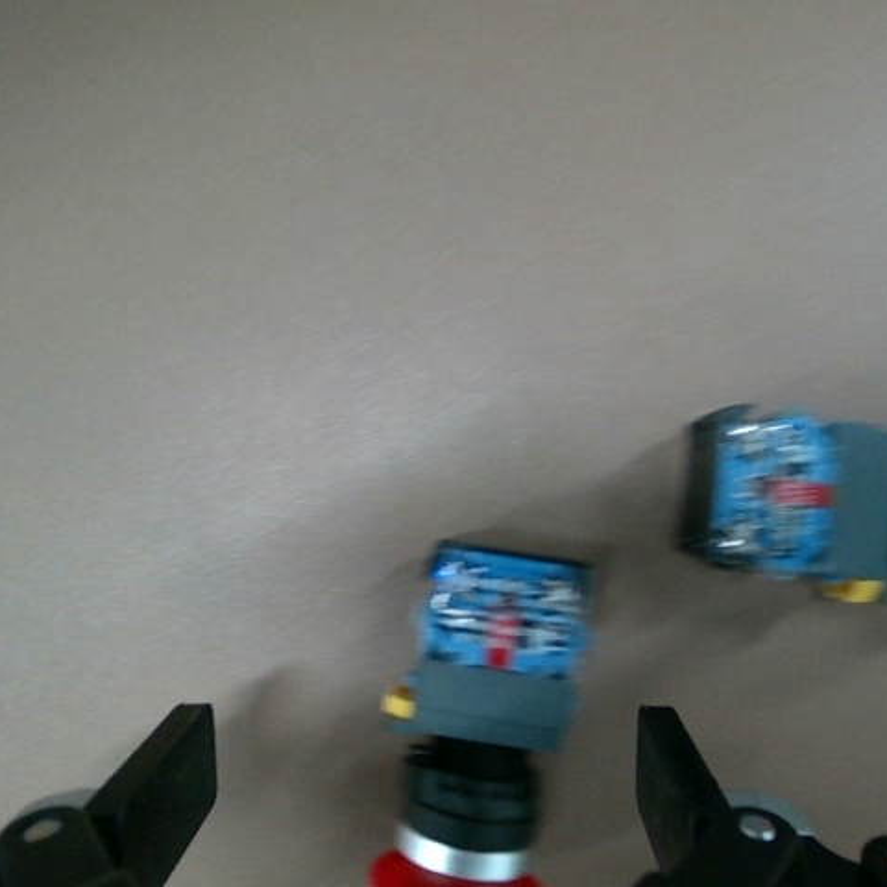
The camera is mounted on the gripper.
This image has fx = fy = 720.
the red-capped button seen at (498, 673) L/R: Right
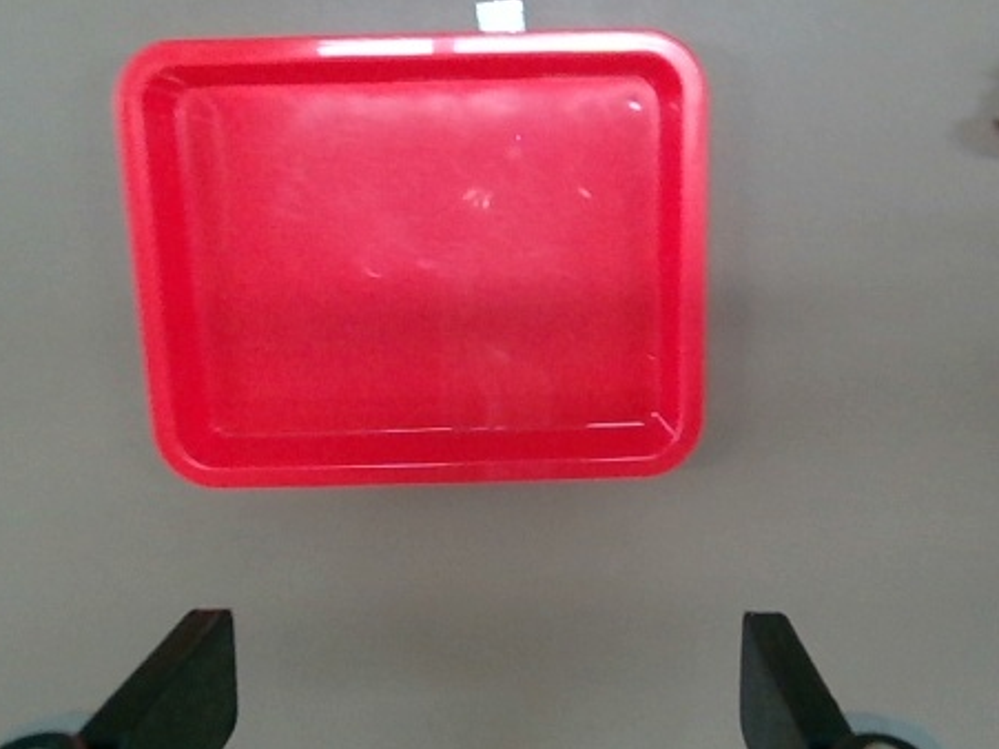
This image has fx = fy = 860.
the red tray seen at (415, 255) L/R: Left
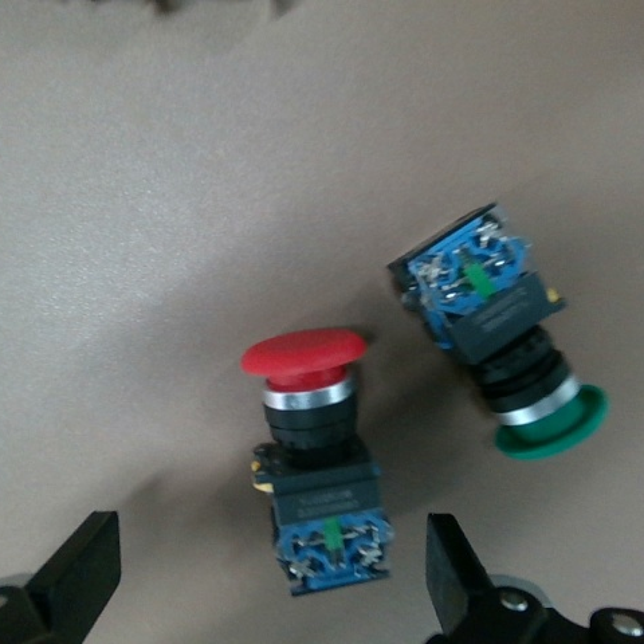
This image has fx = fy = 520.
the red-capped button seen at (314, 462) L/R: Right
